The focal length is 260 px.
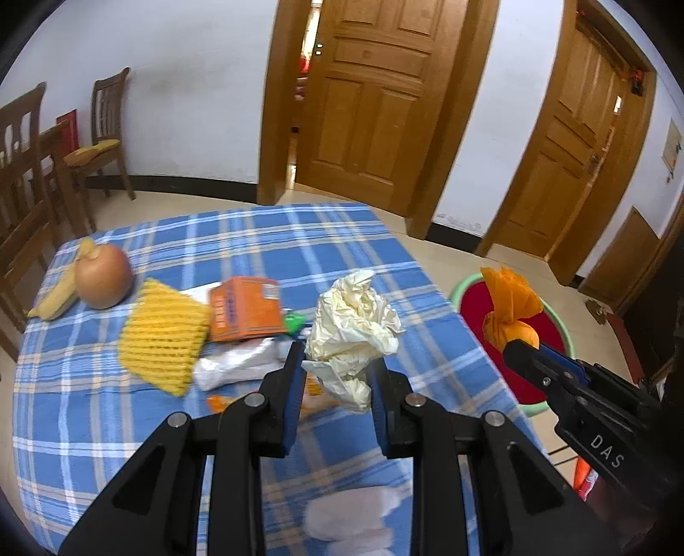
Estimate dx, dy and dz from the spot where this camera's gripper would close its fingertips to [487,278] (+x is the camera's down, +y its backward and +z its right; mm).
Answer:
(-38, -19, 95)

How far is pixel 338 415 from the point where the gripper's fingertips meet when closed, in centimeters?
9.5

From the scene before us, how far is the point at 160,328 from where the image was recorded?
176 mm

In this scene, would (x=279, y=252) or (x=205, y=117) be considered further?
(x=205, y=117)

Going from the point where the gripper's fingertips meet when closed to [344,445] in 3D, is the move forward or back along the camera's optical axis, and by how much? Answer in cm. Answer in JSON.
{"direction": "forward", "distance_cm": 4.6}

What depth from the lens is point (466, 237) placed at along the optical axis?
139.7cm

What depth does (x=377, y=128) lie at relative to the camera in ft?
4.269

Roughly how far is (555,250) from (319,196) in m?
1.877

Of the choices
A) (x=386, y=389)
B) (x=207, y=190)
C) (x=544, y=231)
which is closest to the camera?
(x=386, y=389)

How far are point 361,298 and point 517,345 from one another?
10.3 centimetres

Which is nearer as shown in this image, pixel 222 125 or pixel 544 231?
pixel 222 125

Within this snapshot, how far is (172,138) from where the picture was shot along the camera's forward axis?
114.5cm

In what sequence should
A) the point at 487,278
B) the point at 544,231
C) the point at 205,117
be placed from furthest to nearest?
the point at 544,231 > the point at 205,117 > the point at 487,278

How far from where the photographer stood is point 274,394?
0.258 ft

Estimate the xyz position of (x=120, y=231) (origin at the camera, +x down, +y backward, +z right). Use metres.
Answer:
(-0.079, -0.294, -0.336)

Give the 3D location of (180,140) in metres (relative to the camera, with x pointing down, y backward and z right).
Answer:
(-0.830, -1.158, -0.921)

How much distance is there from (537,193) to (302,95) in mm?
1664

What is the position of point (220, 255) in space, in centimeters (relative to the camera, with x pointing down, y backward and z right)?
(-3.4, -29.9, -14.6)

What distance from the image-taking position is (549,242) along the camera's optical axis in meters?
1.574

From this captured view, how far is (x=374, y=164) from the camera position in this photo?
57.02 inches

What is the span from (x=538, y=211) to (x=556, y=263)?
18.95 inches

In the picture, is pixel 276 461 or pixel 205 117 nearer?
pixel 276 461

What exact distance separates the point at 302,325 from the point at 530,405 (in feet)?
0.996

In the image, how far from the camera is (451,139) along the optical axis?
103.4 cm

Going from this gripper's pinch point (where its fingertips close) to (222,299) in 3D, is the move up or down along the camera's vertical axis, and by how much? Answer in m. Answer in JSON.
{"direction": "up", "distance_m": 0.022}

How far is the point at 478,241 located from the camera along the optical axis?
1.398 meters

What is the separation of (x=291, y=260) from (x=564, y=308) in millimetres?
1875
